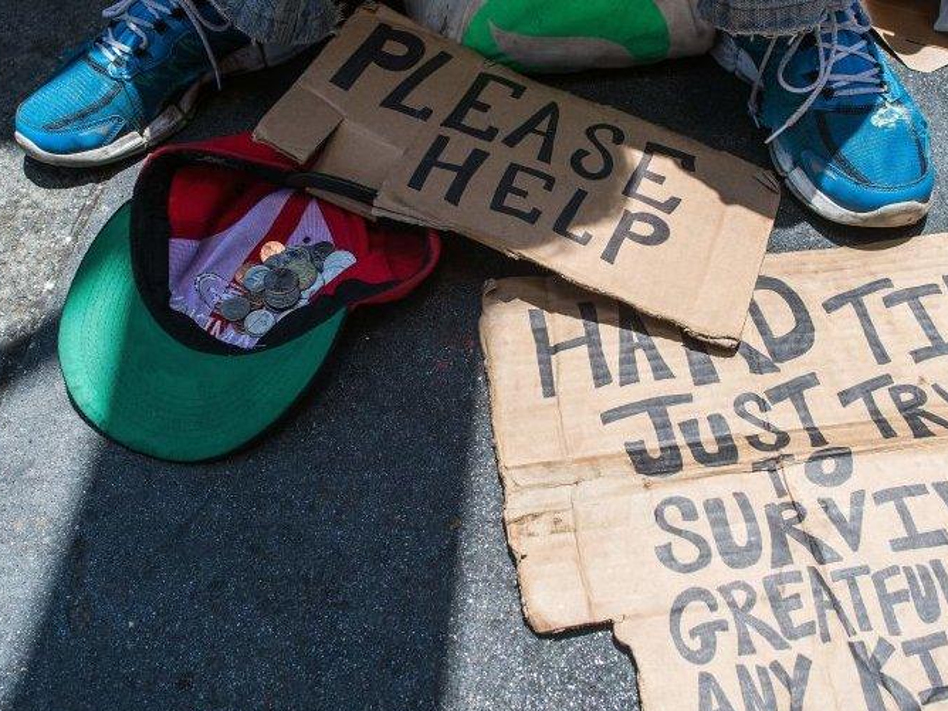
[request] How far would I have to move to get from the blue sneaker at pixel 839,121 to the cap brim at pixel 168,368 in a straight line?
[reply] About 501mm
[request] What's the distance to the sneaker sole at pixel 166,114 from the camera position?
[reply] About 873mm
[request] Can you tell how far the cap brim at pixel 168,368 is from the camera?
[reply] About 729mm
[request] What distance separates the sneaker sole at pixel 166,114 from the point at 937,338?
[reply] About 598mm
